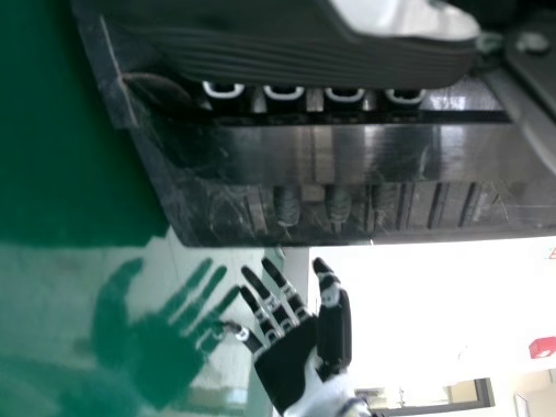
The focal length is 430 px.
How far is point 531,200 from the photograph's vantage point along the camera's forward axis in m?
0.196

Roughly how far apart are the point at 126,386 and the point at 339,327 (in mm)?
181

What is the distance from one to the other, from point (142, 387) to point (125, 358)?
0.089 ft

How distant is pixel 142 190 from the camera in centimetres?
22.4

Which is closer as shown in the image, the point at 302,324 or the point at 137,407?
the point at 137,407

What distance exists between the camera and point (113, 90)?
0.515ft

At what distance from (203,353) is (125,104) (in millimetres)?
224

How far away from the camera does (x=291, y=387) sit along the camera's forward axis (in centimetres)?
33.6

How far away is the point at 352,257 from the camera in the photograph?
0.848 m

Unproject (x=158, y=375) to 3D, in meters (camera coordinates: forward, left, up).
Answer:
(0.238, 0.071, -0.098)

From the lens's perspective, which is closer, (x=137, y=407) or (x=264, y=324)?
(x=137, y=407)

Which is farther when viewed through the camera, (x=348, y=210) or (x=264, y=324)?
(x=264, y=324)

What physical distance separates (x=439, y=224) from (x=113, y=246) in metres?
0.163

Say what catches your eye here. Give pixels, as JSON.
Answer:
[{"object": "handle", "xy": [339, 153]}]

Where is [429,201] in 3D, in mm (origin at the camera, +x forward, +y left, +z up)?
(202, -74, 3)

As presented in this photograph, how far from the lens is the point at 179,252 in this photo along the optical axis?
0.279 metres

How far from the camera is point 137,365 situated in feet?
0.696

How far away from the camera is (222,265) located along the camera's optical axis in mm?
380
